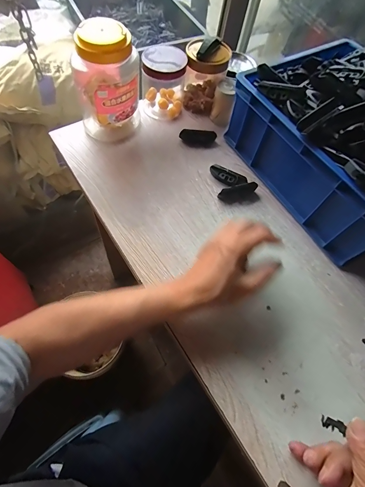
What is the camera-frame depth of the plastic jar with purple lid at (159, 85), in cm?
53.9
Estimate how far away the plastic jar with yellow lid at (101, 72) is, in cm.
47.9
